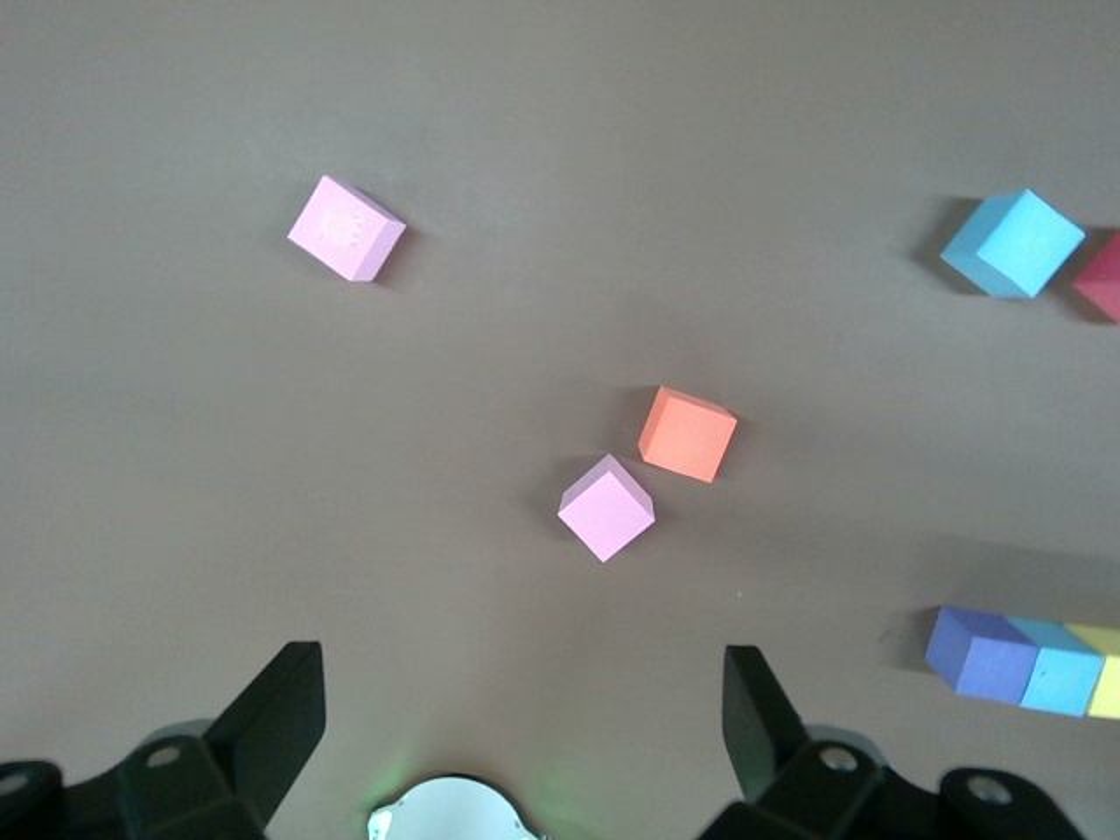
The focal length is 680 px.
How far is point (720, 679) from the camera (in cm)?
68.7
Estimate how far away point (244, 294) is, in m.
0.624
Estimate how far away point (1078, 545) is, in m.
0.646
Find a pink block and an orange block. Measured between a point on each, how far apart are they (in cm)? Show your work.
Pink block: pixel (343, 228), depth: about 55.0 cm
Orange block: pixel (686, 436), depth: about 57.4 cm
Difference across the image: about 33.0 cm
Depth difference = 57.4 - 55.0 = 2.4 cm
Total distance = sqrt(difference across the image^2 + depth difference^2) = sqrt(33.0^2 + 2.4^2) = 33.1 cm
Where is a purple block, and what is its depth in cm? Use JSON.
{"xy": [977, 651], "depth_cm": 60.6}
